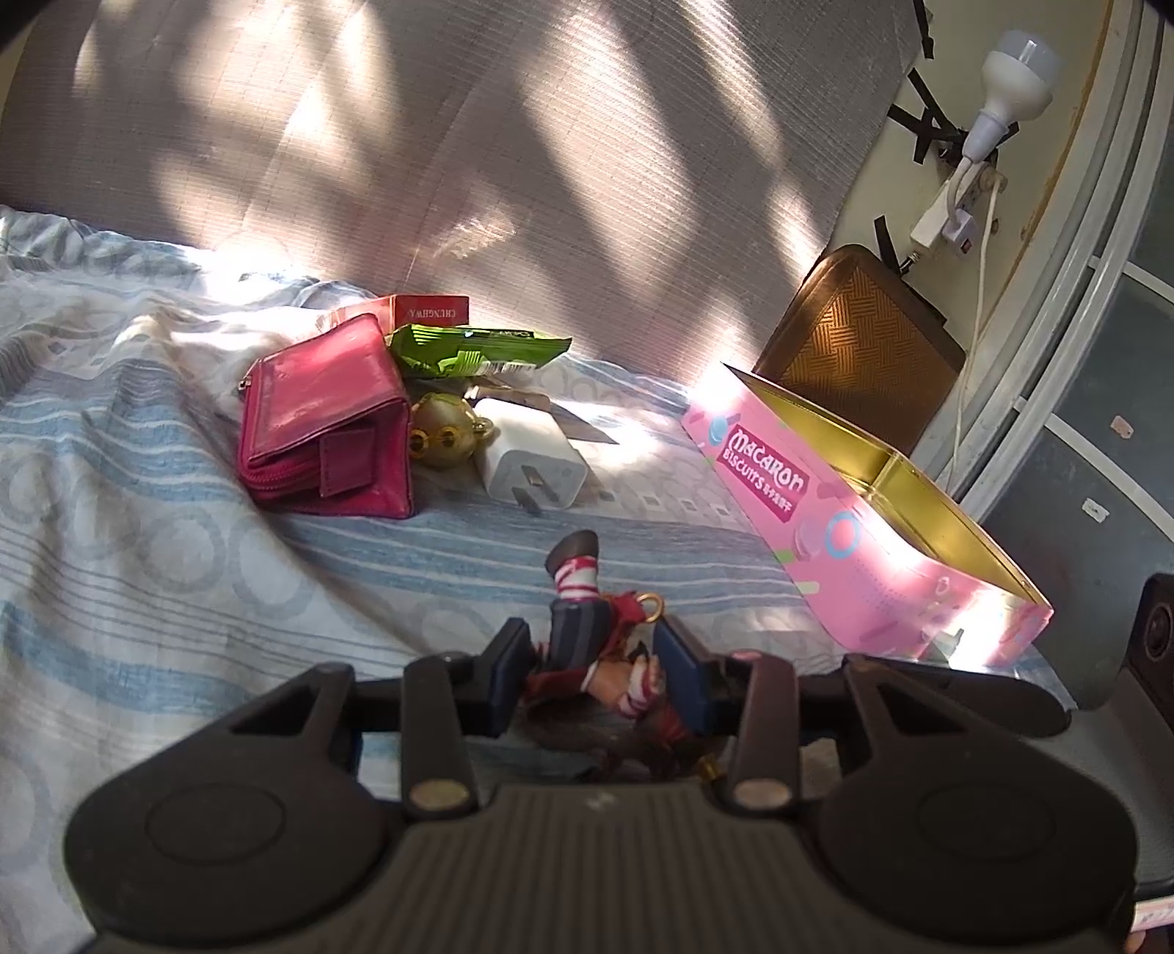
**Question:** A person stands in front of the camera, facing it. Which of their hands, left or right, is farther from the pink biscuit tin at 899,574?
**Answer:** right

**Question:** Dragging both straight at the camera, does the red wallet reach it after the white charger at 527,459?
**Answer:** no

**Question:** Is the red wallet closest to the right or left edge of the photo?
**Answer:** left

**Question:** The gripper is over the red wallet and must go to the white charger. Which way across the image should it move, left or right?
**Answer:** right

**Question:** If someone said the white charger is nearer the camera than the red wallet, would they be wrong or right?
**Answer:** wrong

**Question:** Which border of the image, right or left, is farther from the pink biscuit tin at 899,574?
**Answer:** left

